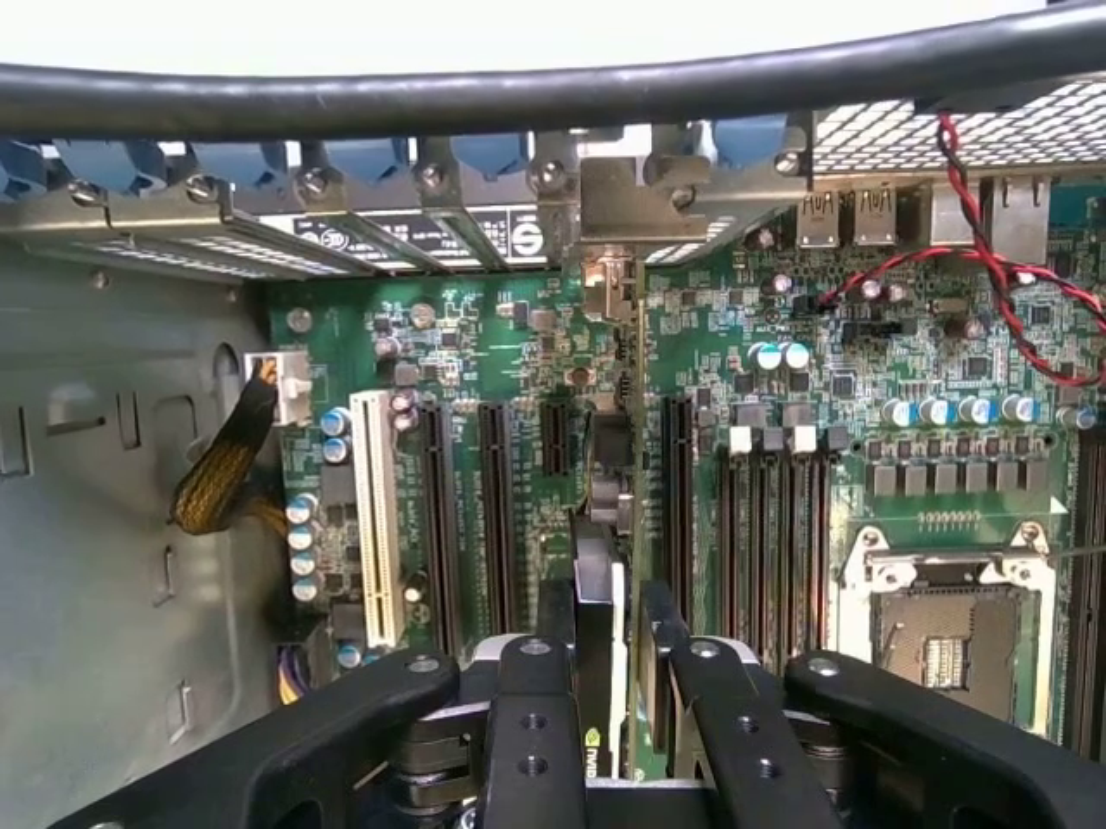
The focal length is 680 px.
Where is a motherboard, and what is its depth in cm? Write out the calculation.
Pixel: (847, 475)
Endpoints: (308, 417), (1078, 492)
Size in pixels = sqrt((1078 - 308)^2 + (492 - 417)^2) = 774 px
True size ≈ 26.7 cm
Depth = focal length * true size / size in pixels = 680 * 26.7 / 774 = 23.5 cm
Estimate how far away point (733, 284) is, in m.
0.23
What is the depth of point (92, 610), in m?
0.15
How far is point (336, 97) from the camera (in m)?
0.08
